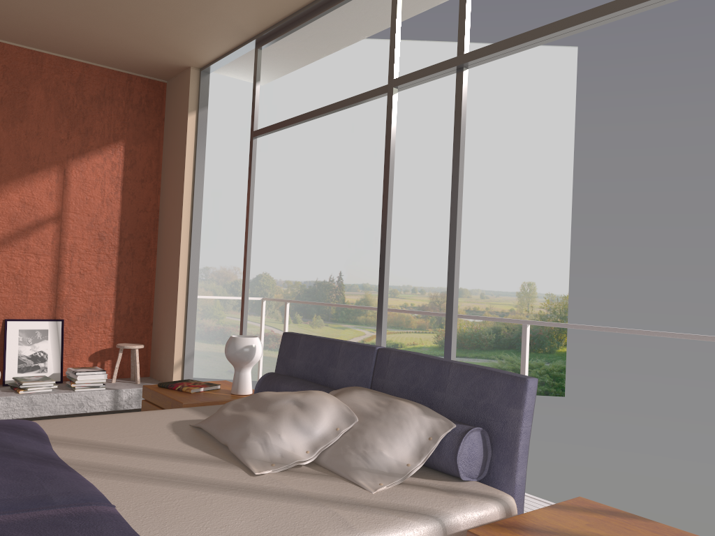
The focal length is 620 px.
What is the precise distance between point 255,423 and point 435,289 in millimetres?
20236

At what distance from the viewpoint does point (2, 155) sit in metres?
5.20

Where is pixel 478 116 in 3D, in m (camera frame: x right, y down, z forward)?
(4.41, -5.50, 22.53)

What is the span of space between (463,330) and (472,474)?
20.5 metres

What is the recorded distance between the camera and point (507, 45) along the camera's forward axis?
2886mm

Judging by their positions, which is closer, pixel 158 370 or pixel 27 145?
pixel 27 145

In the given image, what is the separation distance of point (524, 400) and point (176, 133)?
461 cm

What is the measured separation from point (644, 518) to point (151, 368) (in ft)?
16.3

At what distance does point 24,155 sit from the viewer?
5.30 m

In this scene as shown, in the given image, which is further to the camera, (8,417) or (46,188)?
(46,188)

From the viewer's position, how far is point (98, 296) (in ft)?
18.6

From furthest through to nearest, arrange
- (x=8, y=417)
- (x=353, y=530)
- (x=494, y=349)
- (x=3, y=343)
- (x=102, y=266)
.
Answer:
(x=494, y=349), (x=102, y=266), (x=3, y=343), (x=8, y=417), (x=353, y=530)

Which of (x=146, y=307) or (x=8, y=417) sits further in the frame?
(x=146, y=307)

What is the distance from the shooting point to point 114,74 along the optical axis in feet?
18.9

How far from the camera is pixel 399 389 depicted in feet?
8.80

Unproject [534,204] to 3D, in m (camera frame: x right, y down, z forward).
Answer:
(6.40, -2.31, 22.38)

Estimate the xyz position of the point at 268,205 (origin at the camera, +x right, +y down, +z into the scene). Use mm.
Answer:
(-3253, -2283, 22623)

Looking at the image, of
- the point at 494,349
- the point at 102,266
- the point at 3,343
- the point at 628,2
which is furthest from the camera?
the point at 494,349

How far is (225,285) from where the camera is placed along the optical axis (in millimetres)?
22565

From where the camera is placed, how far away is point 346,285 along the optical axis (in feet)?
73.7

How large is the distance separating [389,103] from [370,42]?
20545mm

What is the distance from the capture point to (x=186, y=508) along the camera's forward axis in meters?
1.78

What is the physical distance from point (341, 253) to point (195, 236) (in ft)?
55.5
